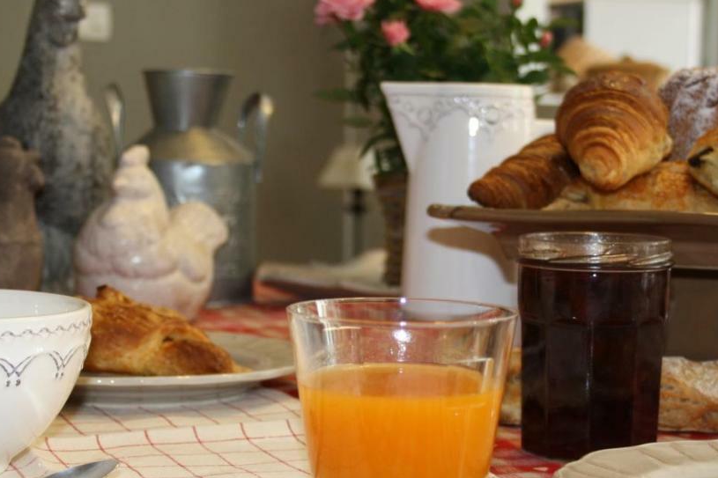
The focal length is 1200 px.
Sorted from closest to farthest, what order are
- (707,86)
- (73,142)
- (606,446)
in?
(606,446) < (707,86) < (73,142)

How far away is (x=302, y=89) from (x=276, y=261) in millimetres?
725

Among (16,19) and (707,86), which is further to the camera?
(16,19)

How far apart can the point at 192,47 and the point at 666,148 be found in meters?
3.68

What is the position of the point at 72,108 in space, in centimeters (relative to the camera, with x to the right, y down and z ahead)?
(-39, -18, 166)

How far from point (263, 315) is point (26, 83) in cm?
46

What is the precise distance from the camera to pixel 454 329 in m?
0.64

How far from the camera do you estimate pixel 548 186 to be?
44.9 inches

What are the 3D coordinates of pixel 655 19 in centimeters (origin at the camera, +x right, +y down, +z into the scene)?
(136, -100, 547)

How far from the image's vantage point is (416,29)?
1718mm

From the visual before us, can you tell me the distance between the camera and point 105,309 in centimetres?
105

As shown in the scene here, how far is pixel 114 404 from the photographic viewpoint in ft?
3.34

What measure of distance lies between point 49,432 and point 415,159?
1.77 feet

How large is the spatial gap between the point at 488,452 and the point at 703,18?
20.3 ft

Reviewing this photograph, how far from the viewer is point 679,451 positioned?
767 mm

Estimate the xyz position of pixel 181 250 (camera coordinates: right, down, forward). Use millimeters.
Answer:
(-216, 14, 1452)

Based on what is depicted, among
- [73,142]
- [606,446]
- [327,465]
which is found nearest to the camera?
[327,465]

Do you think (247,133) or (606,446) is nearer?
(606,446)

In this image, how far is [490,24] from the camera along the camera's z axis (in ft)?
5.65

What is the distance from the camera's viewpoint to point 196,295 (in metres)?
1.48

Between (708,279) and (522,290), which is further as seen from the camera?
(708,279)

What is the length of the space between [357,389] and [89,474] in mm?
209

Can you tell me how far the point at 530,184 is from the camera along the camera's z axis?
3.70 feet
